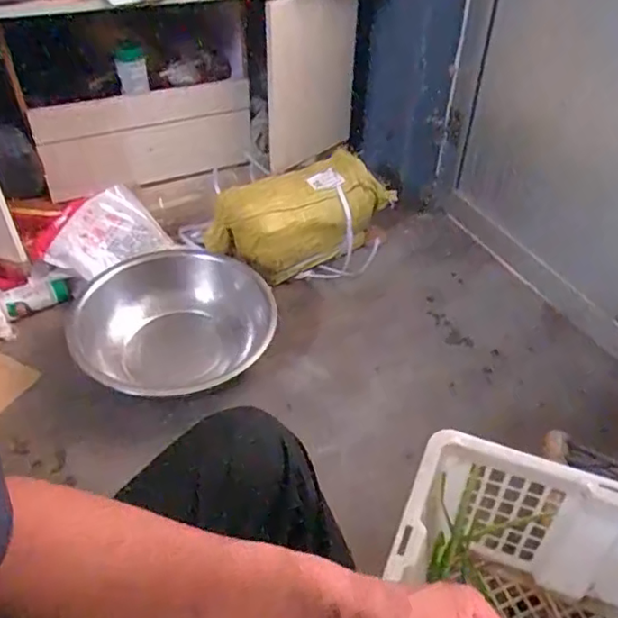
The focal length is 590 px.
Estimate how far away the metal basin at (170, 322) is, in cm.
113.0
